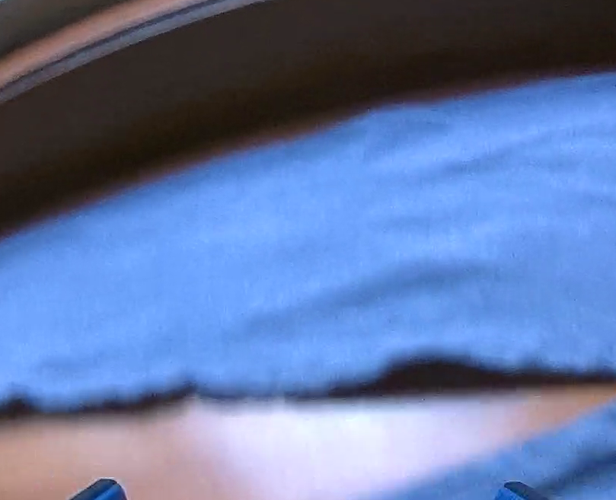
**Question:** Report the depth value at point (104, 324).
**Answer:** 26.7 cm

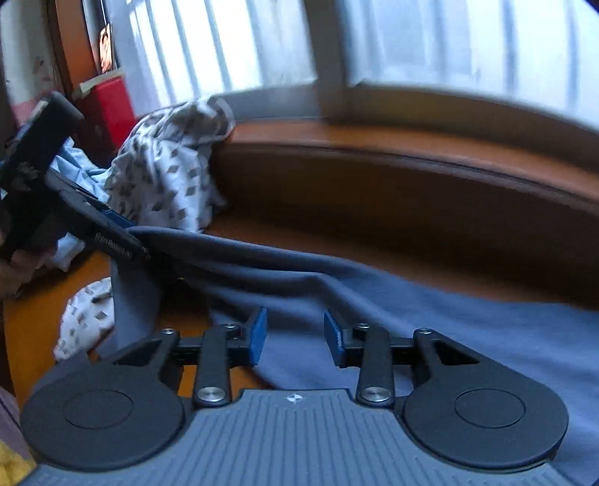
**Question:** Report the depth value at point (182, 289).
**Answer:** 30.1 cm

